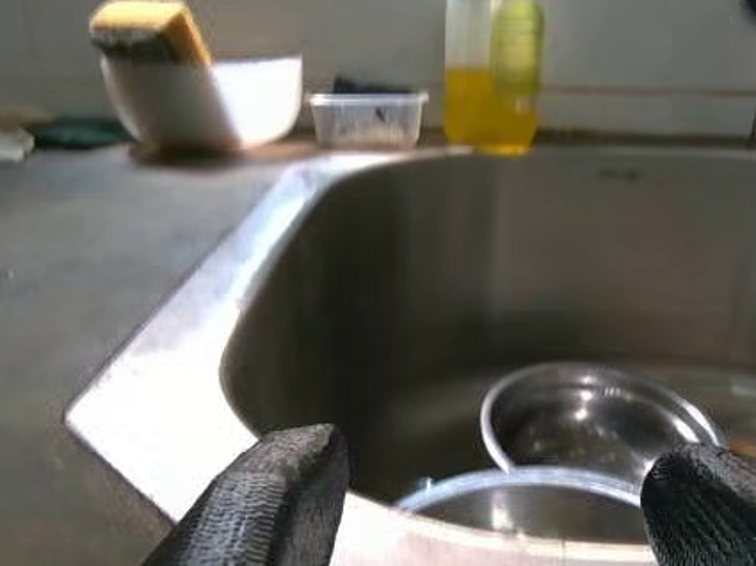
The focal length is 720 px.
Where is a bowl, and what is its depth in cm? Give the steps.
Pixel: (228, 105)
Edges: (112, 104), (299, 104)
Apparent size = 299 − 112 = 187 px
True size ≈ 12.1 cm
Depth = focal length × true size ÷ apparent size = 720 × 12.1 ÷ 187 = 46.6 cm
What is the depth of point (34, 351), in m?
0.202
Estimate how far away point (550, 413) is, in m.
0.524
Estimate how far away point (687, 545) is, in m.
0.093
